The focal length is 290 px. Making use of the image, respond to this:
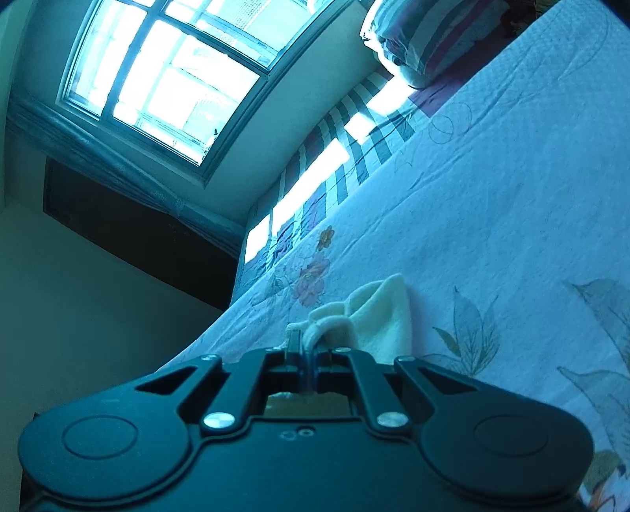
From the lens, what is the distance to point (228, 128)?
1676 millimetres

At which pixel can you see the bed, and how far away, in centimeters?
[492, 221], 15.1 centimeters

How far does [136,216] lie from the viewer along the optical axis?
204.5 centimetres

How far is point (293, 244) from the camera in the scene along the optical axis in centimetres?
113.0

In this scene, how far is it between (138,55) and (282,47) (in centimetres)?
94.0

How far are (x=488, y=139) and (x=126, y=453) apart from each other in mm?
250

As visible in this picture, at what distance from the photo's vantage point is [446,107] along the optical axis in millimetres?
228

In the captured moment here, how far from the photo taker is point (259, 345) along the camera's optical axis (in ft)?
1.112

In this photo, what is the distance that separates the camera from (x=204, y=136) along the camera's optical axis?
1786mm

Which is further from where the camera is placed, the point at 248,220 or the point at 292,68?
the point at 248,220

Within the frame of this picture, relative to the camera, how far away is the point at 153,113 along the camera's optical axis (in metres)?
1.600

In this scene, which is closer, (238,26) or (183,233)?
(238,26)

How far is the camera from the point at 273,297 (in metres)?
0.364

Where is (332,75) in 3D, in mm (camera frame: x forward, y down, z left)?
(1388, -1086, -124)

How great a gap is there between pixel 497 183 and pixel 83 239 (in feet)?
10.300

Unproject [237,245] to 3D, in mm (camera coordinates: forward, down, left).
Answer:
(2043, -163, 515)

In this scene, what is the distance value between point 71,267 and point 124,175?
47.75 inches

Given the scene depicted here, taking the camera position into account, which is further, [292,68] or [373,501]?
[292,68]

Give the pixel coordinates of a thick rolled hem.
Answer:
(315, 335)
